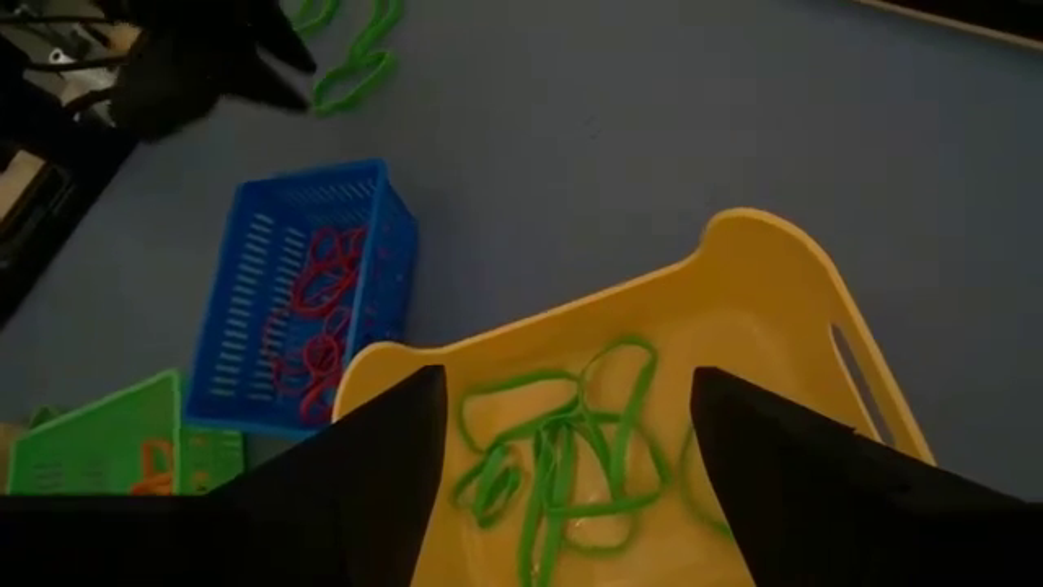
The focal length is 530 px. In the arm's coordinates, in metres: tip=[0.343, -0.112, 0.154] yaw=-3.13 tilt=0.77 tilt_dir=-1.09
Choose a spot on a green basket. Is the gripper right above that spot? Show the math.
Green basket: at (77, 457)
Where the gripper would land: (685, 431)
Gap right in the picture: about -0.404 m
Gap up in the picture: about -0.011 m
Picture right, in the arm's axes = (cos(yaw), sin(yaw)) = (cos(-3.13), sin(-3.13)) = (-1.000, -0.012)
Picture up, in the arm's axes = (-sin(yaw), cos(yaw)) = (0.012, -1.000)
Move = gap right * picture right + gap up * picture up = -0.404 * (-1.000, -0.012) + (-0.011) * (0.012, -1.000) = (0.404, 0.016) m
New position = tip + move = (0.343, -0.112) + (0.404, 0.016) = (0.747, -0.096) m
Distance to move = sqrt(0.404^2 + 0.016^2) = 0.404 m
Lined up (within 0.02 m)? 0.404 >= 0.02, so no
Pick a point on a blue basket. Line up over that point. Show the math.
Blue basket: at (343, 196)
Where the gripper would land: (685, 431)
Gap right in the picture: about -0.187 m
Gap up in the picture: about 0.143 m
Picture right, in the arm's axes = (cos(yaw), sin(yaw)) = (cos(-3.13), sin(-3.13)) = (-1.000, -0.012)
Picture up, in the arm's axes = (-sin(yaw), cos(yaw)) = (0.012, -1.000)
Move = gap right * picture right + gap up * picture up = -0.187 * (-1.000, -0.012) + 0.143 * (0.012, -1.000) = (0.189, -0.141) m
New position = tip + move = (0.343, -0.112) + (0.189, -0.141) = (0.532, -0.253) m
Distance to move = sqrt(0.189^2 + (-0.141)^2) = 0.236 m
Lined up to begin with (within 0.02 m)? 0.236 >= 0.02, so no
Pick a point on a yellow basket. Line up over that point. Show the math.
Yellow basket: at (743, 310)
Where the gripper would land: (685, 431)
Gap right in the picture: about 0.032 m
Gap up in the picture: about 0.055 m
Picture right, in the arm's axes = (cos(yaw), sin(yaw)) = (cos(-3.13), sin(-3.13)) = (-1.000, -0.012)
Picture up, in the arm's axes = (-sin(yaw), cos(yaw)) = (0.012, -1.000)
Move = gap right * picture right + gap up * picture up = 0.032 * (-1.000, -0.012) + 0.055 * (0.012, -1.000) = (-0.031, -0.055) m
New position = tip + move = (0.343, -0.112) + (-0.031, -0.055) = (0.312, -0.167) m
Distance to move = sqrt((-0.031)^2 + (-0.055)^2) = 0.063 m
Lined up to begin with (within 0.02 m)? 0.063 >= 0.02, so no
